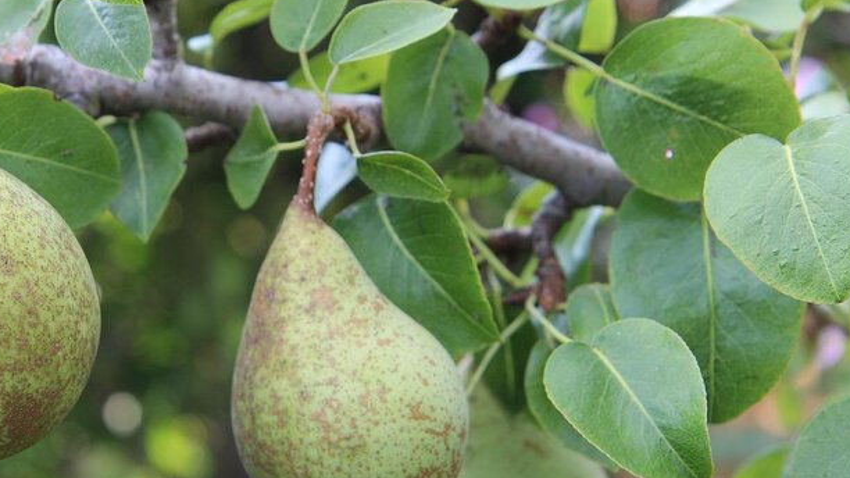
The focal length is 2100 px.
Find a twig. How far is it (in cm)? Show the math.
Pixel: (547, 252)
Endpoints: (549, 313), (552, 193)
Size in the image = √((552 − 549)² + (313 − 193)²) = 120 px
True size ≈ 3.4 cm
Distance from the camera = focal length × true size / size in the image = 2100 × 3.4 / 120 = 59.5 cm
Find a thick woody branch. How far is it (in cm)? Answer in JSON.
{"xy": [82, 89], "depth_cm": 57.3}
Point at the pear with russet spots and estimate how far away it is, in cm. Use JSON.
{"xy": [340, 392], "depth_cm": 51.7}
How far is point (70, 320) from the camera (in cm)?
47.8
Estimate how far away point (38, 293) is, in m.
0.47
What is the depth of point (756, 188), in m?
0.50
